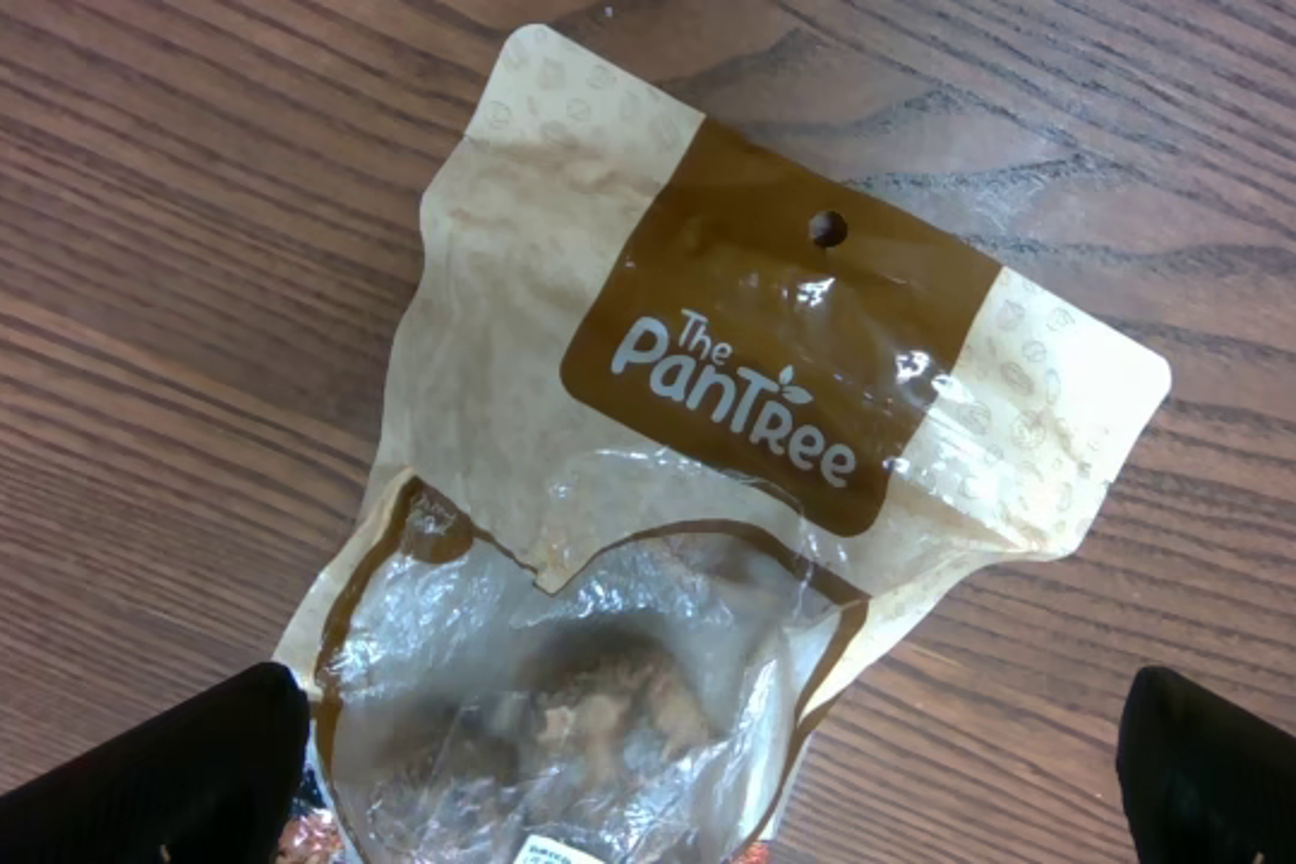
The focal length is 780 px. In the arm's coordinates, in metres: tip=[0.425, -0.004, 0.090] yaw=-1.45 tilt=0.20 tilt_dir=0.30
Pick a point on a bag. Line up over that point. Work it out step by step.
Bag: at (752, 411)
Going straight down, the gripper lands at: (711, 514)
Gap right in the picture: about 0.008 m
Gap up in the picture: about 0.021 m
Picture right, in the arm's axes = (cos(yaw), sin(yaw)) = (cos(-1.45), sin(-1.45)) = (0.121, -0.993)
Picture up, in the arm's axes = (-sin(yaw), cos(yaw)) = (0.993, 0.121)
Move = gap right * picture right + gap up * picture up = 0.008 * (0.121, -0.993) + 0.021 * (0.993, 0.121) = (0.022, -0.005) m
New position = tip + move = (0.425, -0.004) + (0.022, -0.005) = (0.447, -0.009) m
Length of the move = sqrt(0.022^2 + (-0.005)^2) = 0.023 m
Already lined up (within 0.02 m)? 0.023 >= 0.02, so no
